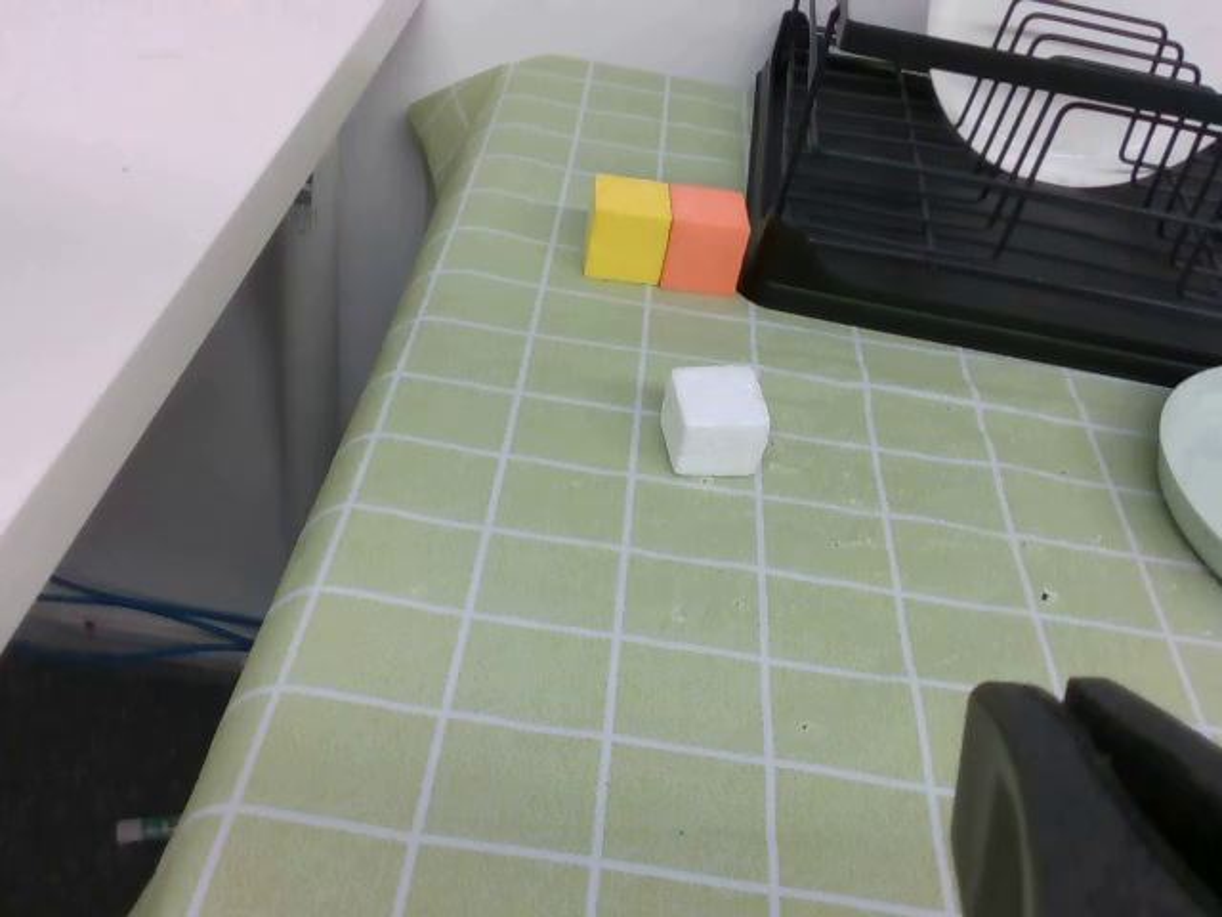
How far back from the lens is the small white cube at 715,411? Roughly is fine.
That's 17 in.
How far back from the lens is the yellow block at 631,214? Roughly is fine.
That's 21 in.
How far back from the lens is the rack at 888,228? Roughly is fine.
That's 23 in.
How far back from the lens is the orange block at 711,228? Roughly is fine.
That's 21 in.
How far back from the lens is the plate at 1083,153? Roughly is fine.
That's 23 in.
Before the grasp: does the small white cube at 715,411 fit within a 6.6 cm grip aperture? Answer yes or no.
yes
